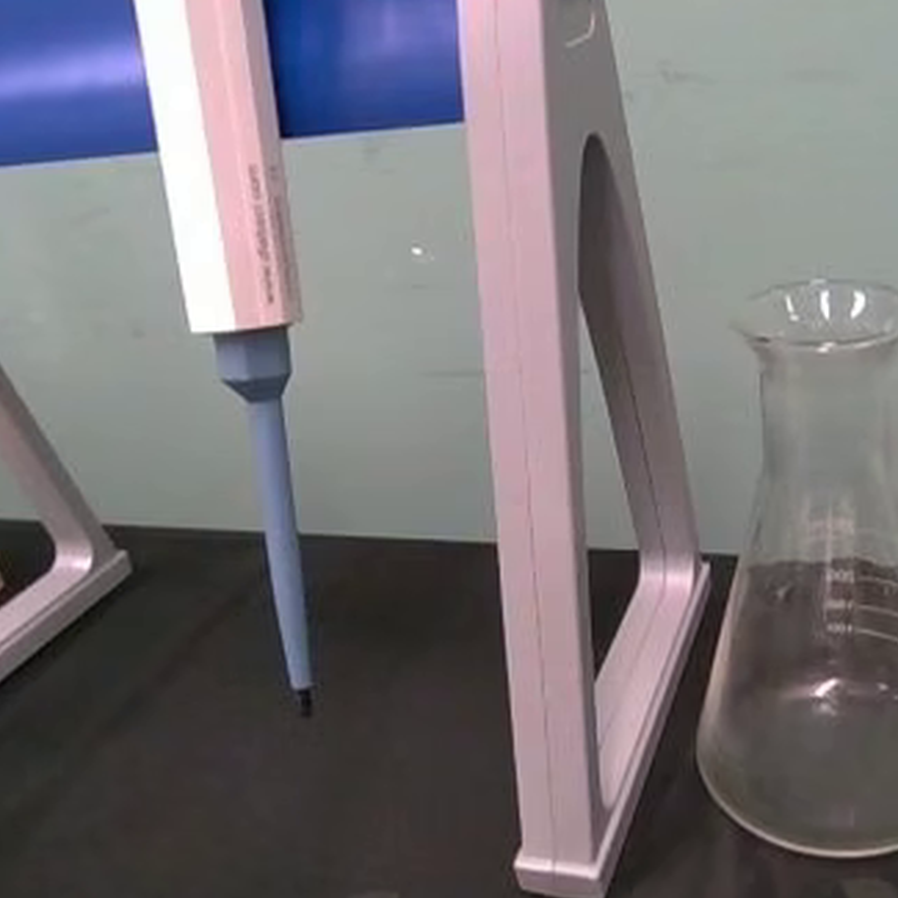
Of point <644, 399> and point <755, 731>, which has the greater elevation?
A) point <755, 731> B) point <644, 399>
B)
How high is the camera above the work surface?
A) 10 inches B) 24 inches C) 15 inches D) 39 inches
A)
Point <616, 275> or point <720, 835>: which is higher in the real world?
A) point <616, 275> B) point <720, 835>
A)
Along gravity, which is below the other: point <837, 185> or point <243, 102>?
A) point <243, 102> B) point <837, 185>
B)
